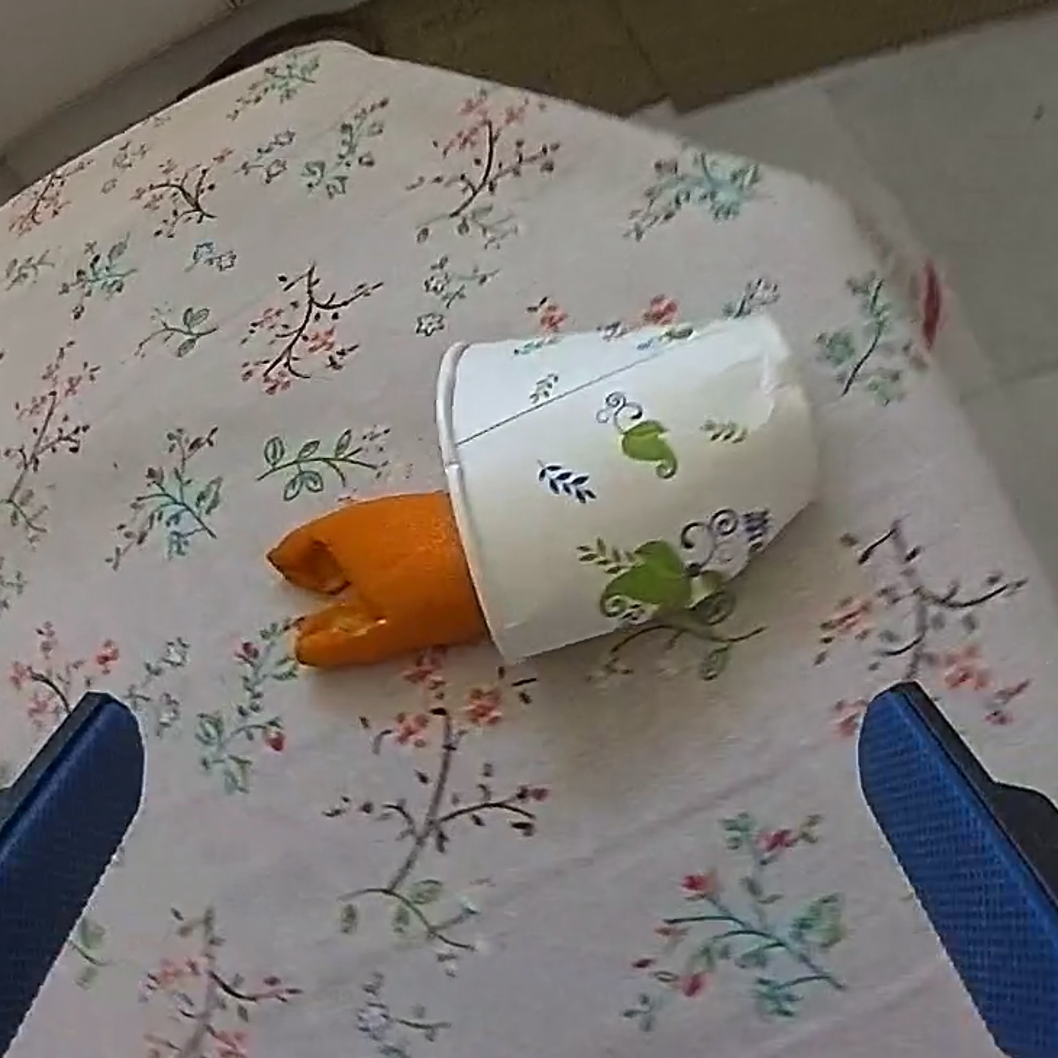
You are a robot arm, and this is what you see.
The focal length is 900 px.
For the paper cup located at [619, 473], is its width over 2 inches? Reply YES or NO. YES
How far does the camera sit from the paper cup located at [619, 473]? 0.18 meters
